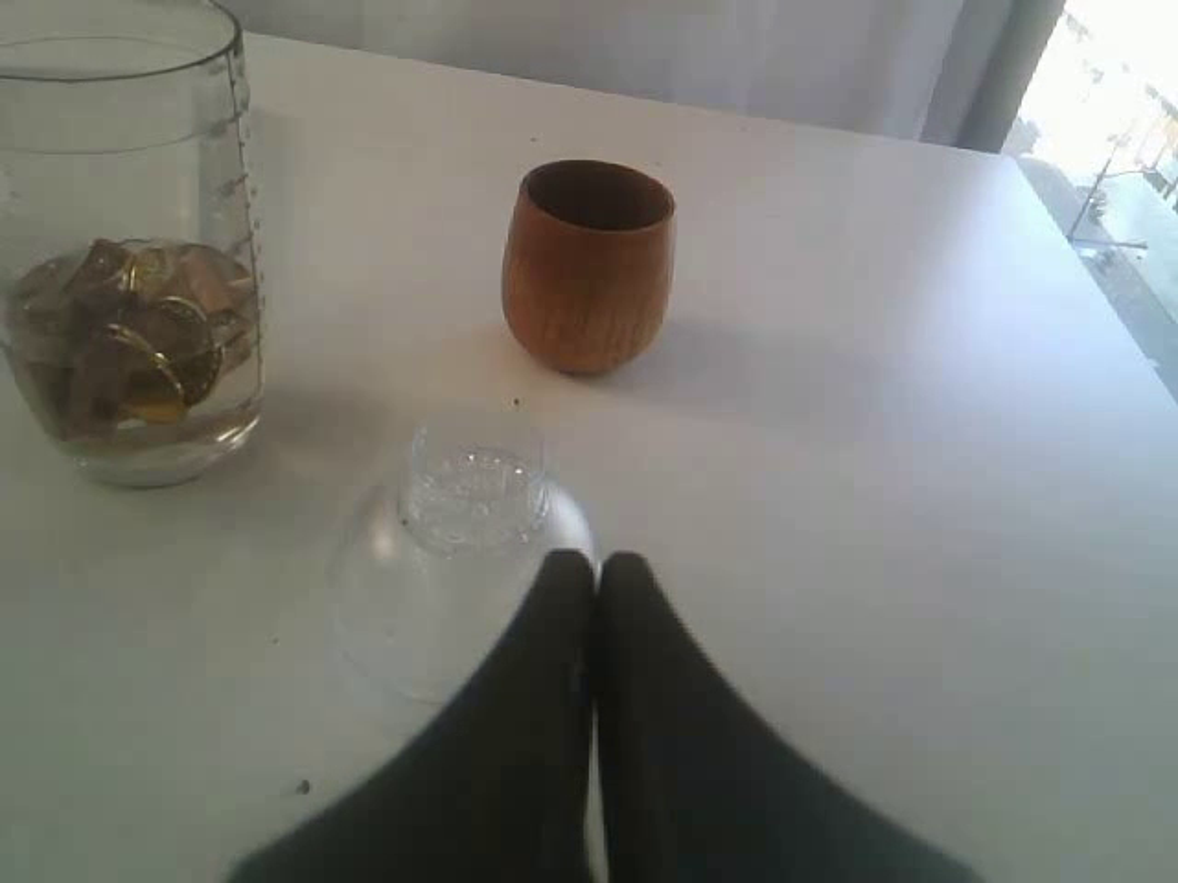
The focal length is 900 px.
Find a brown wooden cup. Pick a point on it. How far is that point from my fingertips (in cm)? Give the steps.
Where the fingertips would meet: at (598, 655), depth ≈ 12.0 cm
Brown wooden cup: at (591, 240), depth ≈ 36.6 cm
Ahead = object depth - fingertip depth = 36.6 - 12.0 = 24.6 cm
Right of the fingertips ≈ 0.0 cm
Down from the fingertips ≈ -9.9 cm
Straight-line distance = √(ahead² + right² + down²) = √(24.6² + 0.0² + (-9.9)²) = 26.5 cm
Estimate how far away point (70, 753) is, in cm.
25.3
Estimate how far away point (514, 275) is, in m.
0.39
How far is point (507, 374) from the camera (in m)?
0.41
